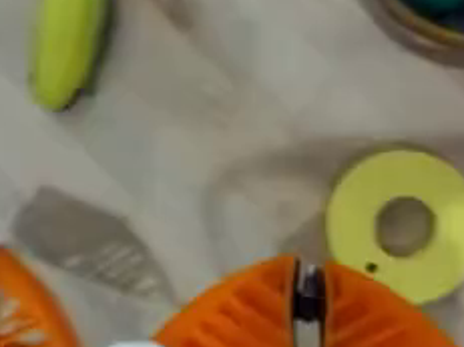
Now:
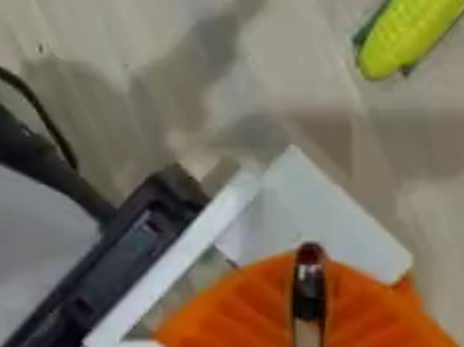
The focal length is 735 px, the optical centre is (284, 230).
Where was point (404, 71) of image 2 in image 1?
[88, 92]
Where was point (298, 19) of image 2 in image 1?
out of view
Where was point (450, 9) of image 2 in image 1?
[86, 26]
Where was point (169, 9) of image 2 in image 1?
out of view
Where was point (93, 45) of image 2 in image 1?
out of view
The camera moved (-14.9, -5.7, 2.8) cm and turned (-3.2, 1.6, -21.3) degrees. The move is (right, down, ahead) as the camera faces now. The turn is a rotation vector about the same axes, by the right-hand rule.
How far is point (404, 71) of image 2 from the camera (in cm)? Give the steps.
Match in image 1: (88, 92)
Lens distortion: small
Corrected for the turn = (88, 92) rotated by (3.2, -1.6, 21.3) degrees = (136, -18)
Parallax in x = 136 - 404 = -268 px
Pixels from centre = 136 - 284 = -148 px
Depth = (focal length * move right - pixels from centre * move ahead) / parallax = (735 * (-14.9) - (-148) * 2.8) / (-268) = (-10951.5 - (-414.4)) / (-268) = -10537.1 / (-268) = 39.3 cm
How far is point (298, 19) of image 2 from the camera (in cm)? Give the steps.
Match in image 1: out of view, so can't triangulate
Depth ~ 39.3 cm
